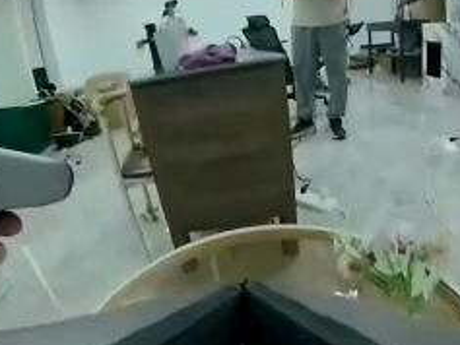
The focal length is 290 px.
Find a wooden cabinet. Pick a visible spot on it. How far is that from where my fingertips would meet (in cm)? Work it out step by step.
Where the fingertips would meet: at (228, 275), depth ≈ 10.7 cm
Wooden cabinet: at (210, 152), depth ≈ 92.2 cm
Forward = object depth − fingertip depth = 92.2 − 10.7 = 81.5 cm
Right of the fingertips ≈ -10.6 cm
Down from the fingertips ≈ -0.7 cm
Total distance = √(forward² + right² + down²) = √(81.5² + (-10.6)² + (-0.7)²) = 82.2 cm
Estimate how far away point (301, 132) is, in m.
2.262
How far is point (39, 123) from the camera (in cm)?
297.0
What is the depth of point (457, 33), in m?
2.731
